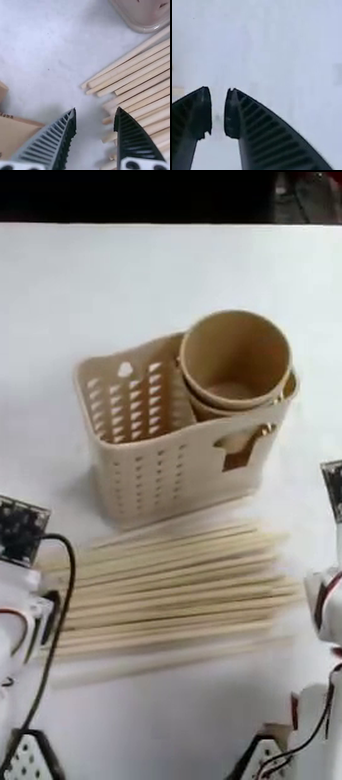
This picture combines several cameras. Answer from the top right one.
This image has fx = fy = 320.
[request] please estimate depth for the point at (338, 123)
A) 19.7 cm
B) 29.3 cm
[reply] A)
[request] please estimate depth for the point at (288, 113)
A) 35.3 cm
B) 10.1 cm
C) 18.9 cm
[reply] C)
[request] please estimate depth for the point at (232, 35)
A) 29.2 cm
B) 17.7 cm
[reply] B)
